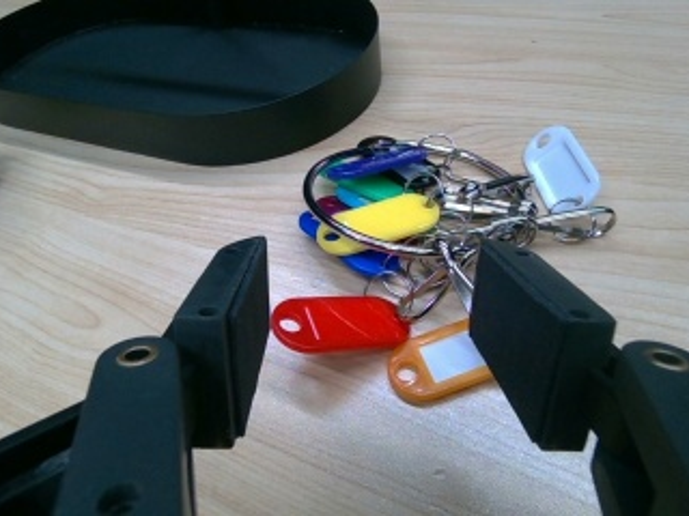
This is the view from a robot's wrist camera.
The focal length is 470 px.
Find the distance between the spot at pixel (504, 216) and the camera.

6.9 inches

Find the depth of the spot at pixel (85, 185).

9.4 inches

From where the camera sits, does the spot at pixel (416, 102) lie nearer than the spot at pixel (20, 375)?

nope

what is distance of the spot at pixel (246, 97) to the camera

10.9 inches

